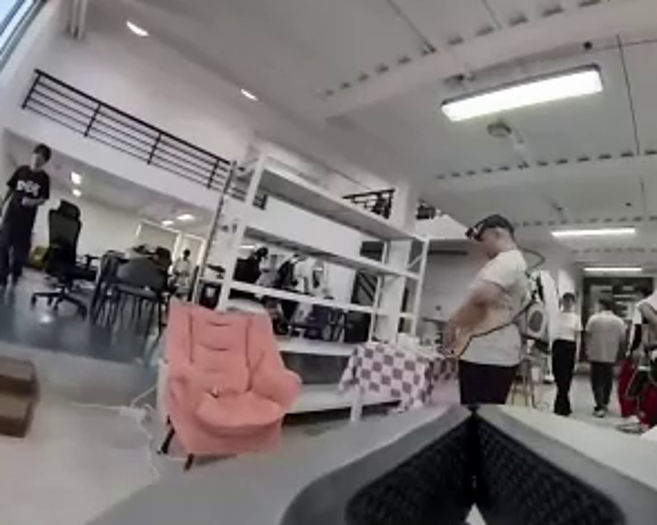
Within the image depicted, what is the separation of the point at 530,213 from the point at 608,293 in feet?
7.58

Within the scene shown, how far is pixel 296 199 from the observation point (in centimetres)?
323.3

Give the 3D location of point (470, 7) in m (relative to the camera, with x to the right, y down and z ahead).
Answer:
(0.771, -1.656, 1.692)

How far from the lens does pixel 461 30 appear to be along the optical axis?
1902 mm

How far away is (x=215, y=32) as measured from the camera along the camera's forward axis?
267.6 centimetres

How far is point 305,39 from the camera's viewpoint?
2.54 m

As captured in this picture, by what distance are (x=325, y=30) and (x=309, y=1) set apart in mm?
286

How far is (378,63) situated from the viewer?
2571 mm

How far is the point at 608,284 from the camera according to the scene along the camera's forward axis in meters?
4.63

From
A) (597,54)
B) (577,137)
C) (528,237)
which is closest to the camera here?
(597,54)

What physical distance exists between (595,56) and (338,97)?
230.7 centimetres

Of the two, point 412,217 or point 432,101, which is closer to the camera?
point 432,101

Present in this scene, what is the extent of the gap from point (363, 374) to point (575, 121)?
2845 millimetres

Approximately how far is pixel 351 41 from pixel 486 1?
1129mm

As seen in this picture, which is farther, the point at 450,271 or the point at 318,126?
the point at 450,271

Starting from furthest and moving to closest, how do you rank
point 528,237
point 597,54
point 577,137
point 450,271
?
point 450,271 > point 528,237 > point 577,137 > point 597,54

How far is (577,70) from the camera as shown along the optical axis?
1.46 m

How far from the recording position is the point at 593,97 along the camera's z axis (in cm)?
193.7

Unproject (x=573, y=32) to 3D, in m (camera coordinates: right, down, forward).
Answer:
(1.343, -1.424, 1.376)

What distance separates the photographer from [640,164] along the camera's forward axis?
7.713 feet

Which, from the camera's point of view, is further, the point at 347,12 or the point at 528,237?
the point at 528,237

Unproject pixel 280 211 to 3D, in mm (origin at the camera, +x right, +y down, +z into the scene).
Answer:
(-1132, -1172, 8196)

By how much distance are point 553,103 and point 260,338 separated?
2.92m
